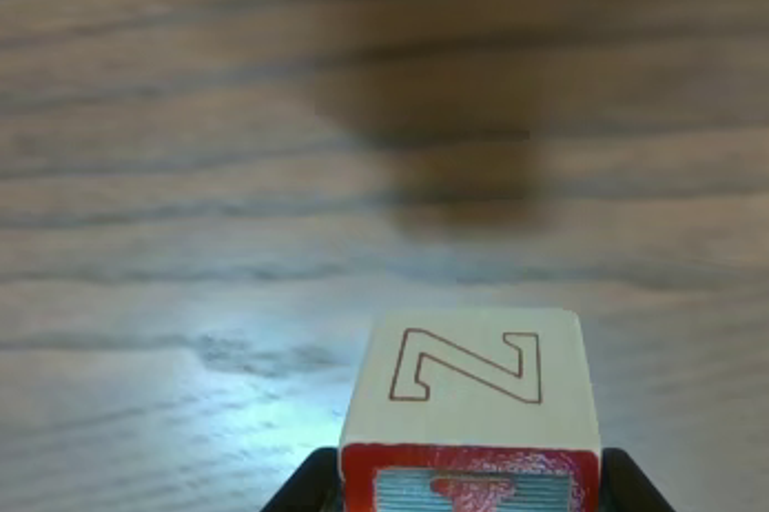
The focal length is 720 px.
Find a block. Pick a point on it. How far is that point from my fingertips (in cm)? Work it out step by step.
Where the fingertips would meet: at (454, 486), depth ≈ 9.5 cm
Block: at (468, 451), depth ≈ 8.0 cm
Ahead = object depth − fingertip depth = 8.0 − 9.5 = -1.5 cm
Right of the fingertips ≈ 0.2 cm
Down from the fingertips ≈ -0.9 cm
Distance = √(ahead² + right² + down²) = √((-1.5)² + 0.2² + (-0.9)²) = 1.8 cm
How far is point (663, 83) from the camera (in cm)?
14.0
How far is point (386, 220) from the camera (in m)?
0.145
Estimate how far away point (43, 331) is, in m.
0.148
